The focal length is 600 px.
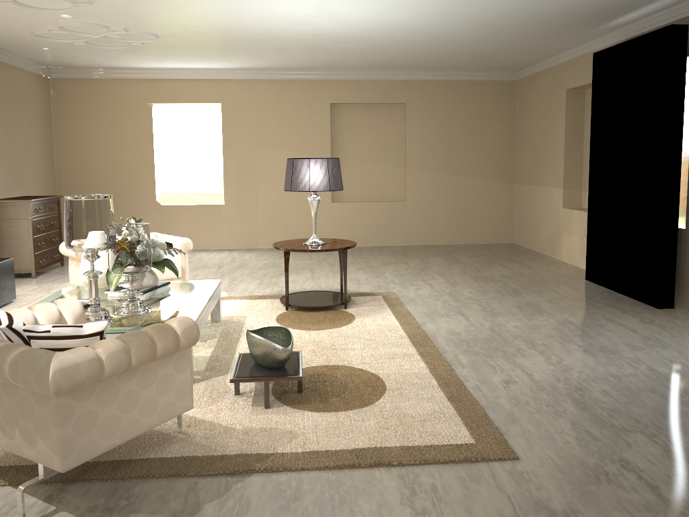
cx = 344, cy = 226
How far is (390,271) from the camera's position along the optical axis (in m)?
6.30

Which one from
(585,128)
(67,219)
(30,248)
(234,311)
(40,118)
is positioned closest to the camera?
(67,219)

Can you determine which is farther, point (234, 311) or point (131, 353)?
point (234, 311)

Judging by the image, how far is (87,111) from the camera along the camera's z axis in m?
7.73

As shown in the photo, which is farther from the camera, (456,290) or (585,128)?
(585,128)

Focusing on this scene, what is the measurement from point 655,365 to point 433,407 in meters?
1.46

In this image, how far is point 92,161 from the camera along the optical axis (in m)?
7.81

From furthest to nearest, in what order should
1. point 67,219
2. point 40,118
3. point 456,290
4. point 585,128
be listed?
1. point 40,118
2. point 585,128
3. point 456,290
4. point 67,219

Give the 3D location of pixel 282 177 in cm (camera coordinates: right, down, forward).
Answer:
(-84, -66, 803)

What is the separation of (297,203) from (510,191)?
2.96 m

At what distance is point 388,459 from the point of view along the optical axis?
2.30 m

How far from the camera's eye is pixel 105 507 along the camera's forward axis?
2020 millimetres

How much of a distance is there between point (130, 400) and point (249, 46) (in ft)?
15.7

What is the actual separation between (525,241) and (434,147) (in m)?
1.76

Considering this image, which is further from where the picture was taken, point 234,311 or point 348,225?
point 348,225

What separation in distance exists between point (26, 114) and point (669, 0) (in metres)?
6.68

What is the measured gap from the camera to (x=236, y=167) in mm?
7965

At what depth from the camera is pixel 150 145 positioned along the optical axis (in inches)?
309

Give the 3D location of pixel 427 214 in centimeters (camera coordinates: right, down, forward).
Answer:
(115, -17, 825)

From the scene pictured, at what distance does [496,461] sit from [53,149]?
23.7 ft

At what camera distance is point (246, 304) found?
4.84 m

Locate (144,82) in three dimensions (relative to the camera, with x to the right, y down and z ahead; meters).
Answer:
(-2.60, -1.87, 7.75)

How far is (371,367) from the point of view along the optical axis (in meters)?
3.34
